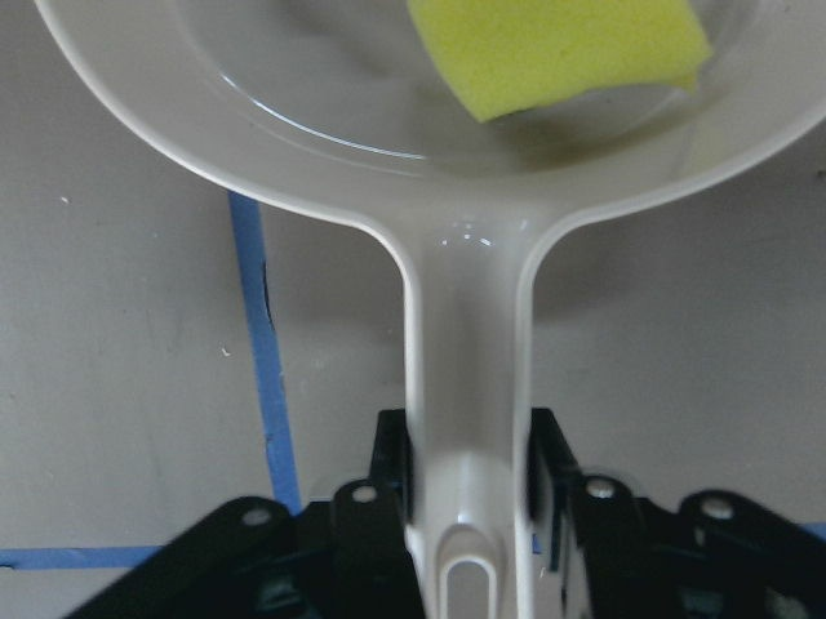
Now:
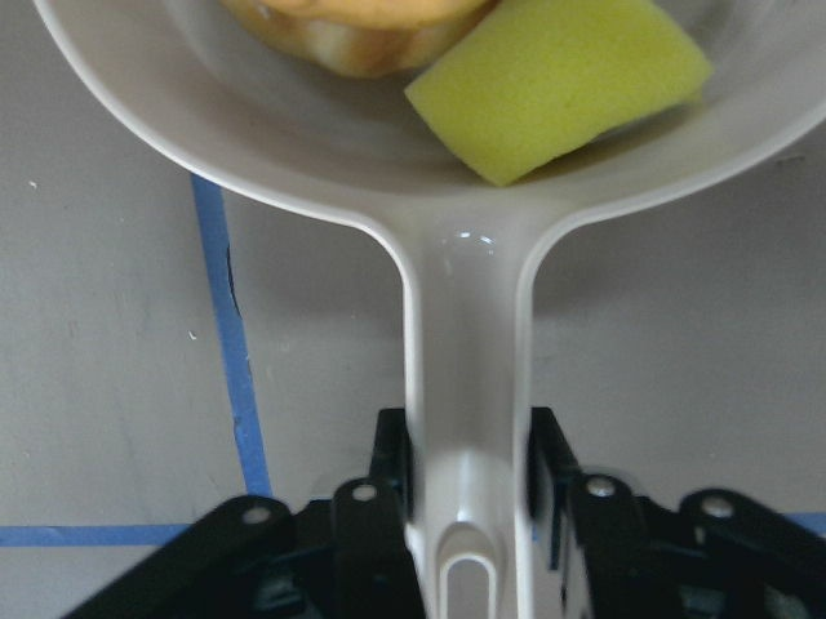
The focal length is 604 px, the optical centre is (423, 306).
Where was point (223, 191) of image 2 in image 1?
[260, 206]
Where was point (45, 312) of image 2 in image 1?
[73, 329]
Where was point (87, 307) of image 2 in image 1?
[117, 324]
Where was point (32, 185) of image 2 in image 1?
[64, 200]
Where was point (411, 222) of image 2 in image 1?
moved
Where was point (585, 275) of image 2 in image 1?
[621, 289]
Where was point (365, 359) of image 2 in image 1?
[401, 374]
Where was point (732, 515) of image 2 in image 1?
on the gripper
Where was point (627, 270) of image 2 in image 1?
[663, 284]
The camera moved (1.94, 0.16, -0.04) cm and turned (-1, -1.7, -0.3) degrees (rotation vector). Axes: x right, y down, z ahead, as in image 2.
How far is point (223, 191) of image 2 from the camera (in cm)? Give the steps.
Match in image 1: (260, 206)
Lens distortion: small
With the camera's turn undone = (260, 206) rotated by (1, 1.7, 0.3) degrees = (279, 195)
Shift in x = 279 - 223 = 56 px
Pixels from centre = 279 - 423 = -144 px
Depth = (focal length * move right - pixels from centre * move ahead) / shift = (604 * 1.94 - (-144) * (-0.04)) / 56 = (1171.76 - 5.76) / 56 = 1166 / 56 = 20.8 cm
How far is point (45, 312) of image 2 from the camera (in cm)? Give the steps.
Match in image 1: (73, 329)
Lens distortion: small
With the camera's turn undone = (73, 329) rotated by (1, 1.7, 0.3) degrees = (97, 316)
Shift in x = 97 - 45 = 52 px
Pixels from centre = 97 - 423 = -326 px
Depth = (focal length * move right - pixels from centre * move ahead) / shift = (604 * 1.94 - (-326) * (-0.04)) / 52 = (1171.76 - 13.04) / 52 = 1158.72 / 52 = 22.3 cm
